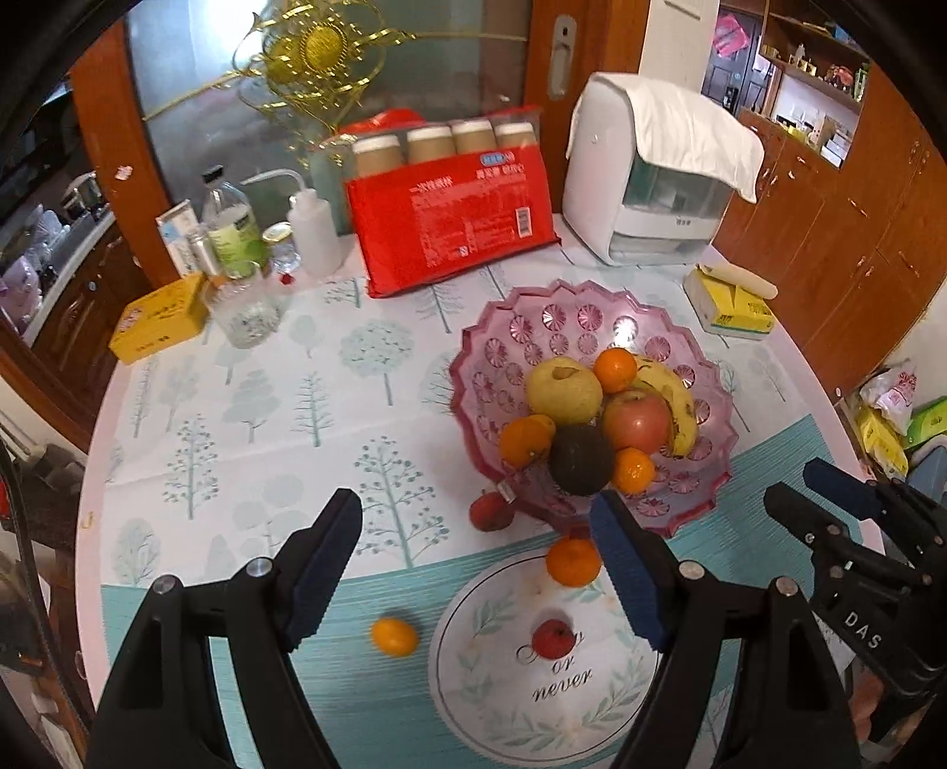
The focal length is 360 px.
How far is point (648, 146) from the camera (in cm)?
30.7
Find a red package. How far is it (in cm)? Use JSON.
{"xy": [429, 222], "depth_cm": 39.5}
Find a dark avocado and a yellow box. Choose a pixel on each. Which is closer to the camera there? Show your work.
Dark avocado: at (580, 455), depth ≈ 26.5 cm
Yellow box: at (725, 308), depth ≈ 41.0 cm
Depths: 26.5 < 41.0
Closer: dark avocado
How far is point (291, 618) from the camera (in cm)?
6.0
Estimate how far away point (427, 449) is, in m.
0.341
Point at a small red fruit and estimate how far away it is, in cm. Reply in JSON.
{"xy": [554, 639], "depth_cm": 22.5}
